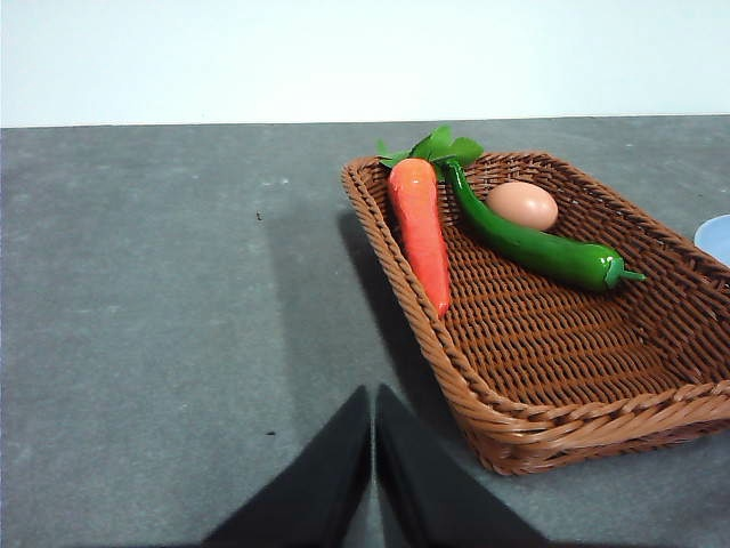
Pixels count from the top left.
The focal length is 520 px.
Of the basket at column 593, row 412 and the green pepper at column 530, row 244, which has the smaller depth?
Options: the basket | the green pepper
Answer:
the basket
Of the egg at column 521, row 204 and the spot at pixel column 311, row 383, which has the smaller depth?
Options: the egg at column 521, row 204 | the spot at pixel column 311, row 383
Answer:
the spot at pixel column 311, row 383
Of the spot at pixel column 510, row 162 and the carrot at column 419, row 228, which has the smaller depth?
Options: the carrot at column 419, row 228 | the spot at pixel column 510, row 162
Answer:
the carrot at column 419, row 228
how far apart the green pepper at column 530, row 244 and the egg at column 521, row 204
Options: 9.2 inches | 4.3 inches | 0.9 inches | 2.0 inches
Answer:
2.0 inches
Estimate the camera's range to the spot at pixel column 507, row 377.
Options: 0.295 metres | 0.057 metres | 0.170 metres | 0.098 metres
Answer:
0.295 metres
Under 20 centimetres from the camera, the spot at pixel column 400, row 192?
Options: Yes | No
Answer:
No
